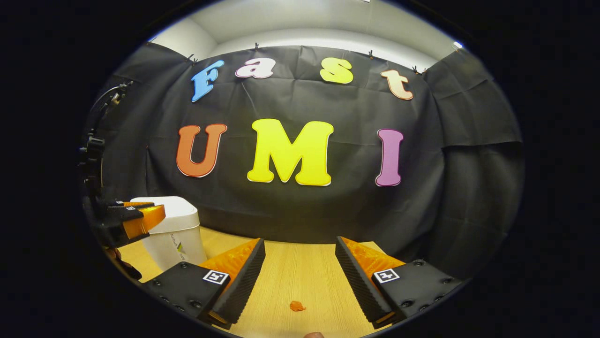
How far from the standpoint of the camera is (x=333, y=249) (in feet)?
2.011

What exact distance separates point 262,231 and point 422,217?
883 mm

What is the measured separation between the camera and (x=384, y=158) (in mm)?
607

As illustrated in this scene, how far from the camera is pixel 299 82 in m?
0.618

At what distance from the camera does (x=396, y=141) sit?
0.603 meters

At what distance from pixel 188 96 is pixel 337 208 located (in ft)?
3.773

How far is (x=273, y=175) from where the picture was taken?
628 mm

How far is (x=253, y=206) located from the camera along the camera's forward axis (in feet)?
2.085

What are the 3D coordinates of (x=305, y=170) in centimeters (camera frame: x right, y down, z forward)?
(1.8, -1.6, 61.9)

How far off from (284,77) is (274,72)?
0.084 metres

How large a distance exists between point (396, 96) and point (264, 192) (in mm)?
912

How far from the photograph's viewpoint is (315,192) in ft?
2.043

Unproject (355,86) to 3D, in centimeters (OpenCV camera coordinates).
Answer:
(28.0, -51.2, 61.3)

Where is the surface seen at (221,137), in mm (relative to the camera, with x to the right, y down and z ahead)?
(-389, -195, 628)

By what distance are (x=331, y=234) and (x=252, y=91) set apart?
0.896 meters

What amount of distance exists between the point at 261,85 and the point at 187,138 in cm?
51.3

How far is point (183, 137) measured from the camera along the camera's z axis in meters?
0.621

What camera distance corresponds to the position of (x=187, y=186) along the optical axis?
0.620m
